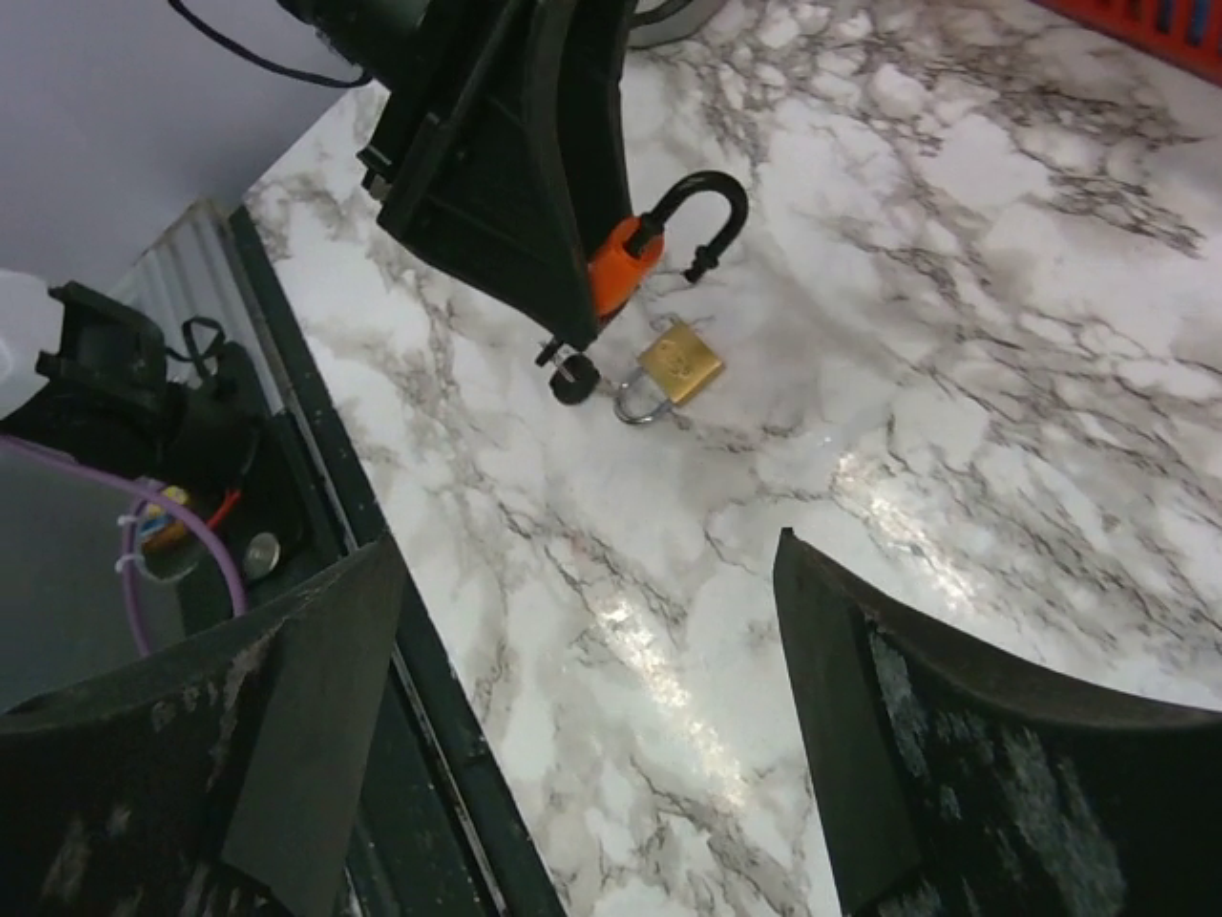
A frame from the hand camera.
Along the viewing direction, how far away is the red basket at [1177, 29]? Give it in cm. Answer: roughly 30.9 cm
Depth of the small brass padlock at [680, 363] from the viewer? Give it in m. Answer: roughly 0.376 m
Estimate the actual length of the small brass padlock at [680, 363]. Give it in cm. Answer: roughly 5.7 cm
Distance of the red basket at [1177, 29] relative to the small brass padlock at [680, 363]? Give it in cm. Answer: roughly 24.9 cm
